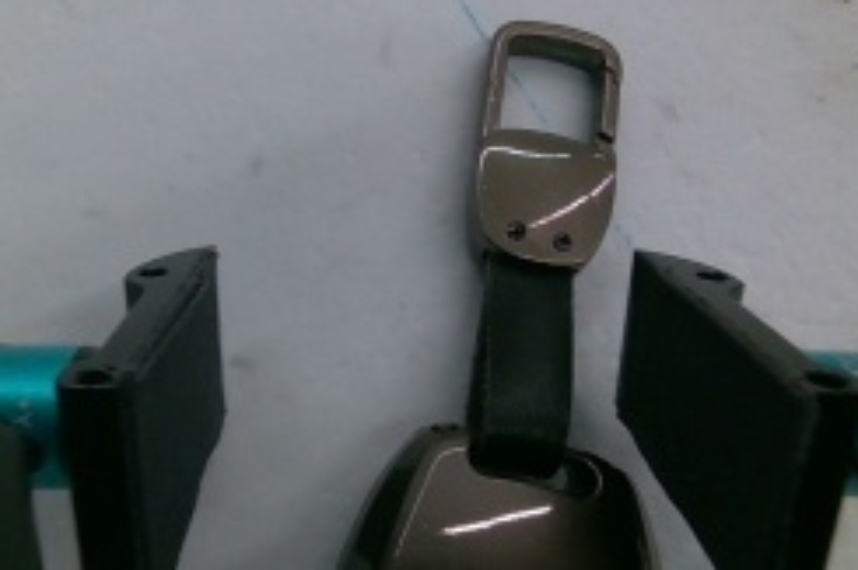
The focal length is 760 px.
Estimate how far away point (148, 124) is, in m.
0.120
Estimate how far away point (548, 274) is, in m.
0.107
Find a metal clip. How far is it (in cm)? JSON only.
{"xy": [548, 173], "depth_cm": 11.1}
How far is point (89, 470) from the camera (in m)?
0.066
